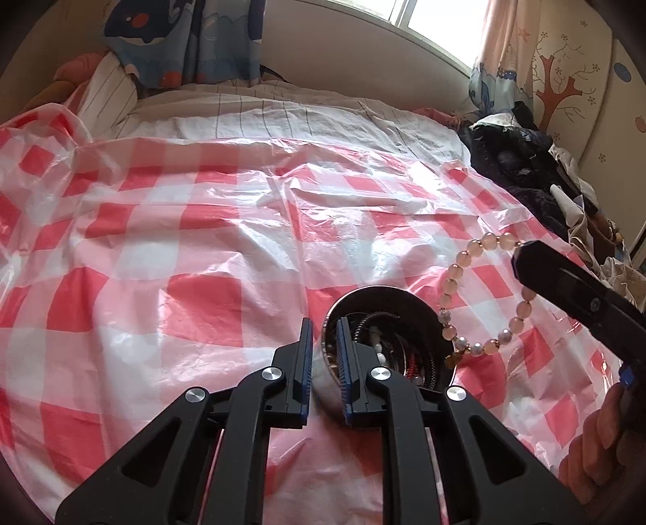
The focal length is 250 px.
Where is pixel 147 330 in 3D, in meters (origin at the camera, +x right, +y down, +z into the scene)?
(-0.107, 0.042, 0.123)

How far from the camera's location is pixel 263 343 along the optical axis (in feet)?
0.541

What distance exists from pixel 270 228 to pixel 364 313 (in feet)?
0.394

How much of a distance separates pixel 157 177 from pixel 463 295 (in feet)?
1.339

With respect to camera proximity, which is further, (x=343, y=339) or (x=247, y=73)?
(x=247, y=73)

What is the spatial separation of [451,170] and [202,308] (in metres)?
0.630

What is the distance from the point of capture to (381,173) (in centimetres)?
43.3

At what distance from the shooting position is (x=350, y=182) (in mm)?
365

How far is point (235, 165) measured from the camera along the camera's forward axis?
326 millimetres

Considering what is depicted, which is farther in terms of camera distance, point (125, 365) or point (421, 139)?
point (421, 139)

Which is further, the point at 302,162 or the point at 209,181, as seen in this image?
the point at 302,162

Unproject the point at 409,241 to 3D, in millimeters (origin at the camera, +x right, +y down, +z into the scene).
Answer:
(107, -26, 290)

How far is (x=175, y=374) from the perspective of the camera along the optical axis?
0.114 m

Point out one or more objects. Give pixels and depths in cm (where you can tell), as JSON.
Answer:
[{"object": "striped white quilt", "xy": [303, 120], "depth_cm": 53.1}, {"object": "red-and-white checked plastic sheet", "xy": [201, 258], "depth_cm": 18.5}, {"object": "round metal tin", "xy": [408, 301], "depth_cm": 18.4}, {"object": "black braided bracelet", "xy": [433, 378]}]

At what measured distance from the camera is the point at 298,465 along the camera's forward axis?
107 mm

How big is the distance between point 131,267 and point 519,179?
0.891 metres

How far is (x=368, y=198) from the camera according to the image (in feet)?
1.095

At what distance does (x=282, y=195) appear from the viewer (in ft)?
0.925
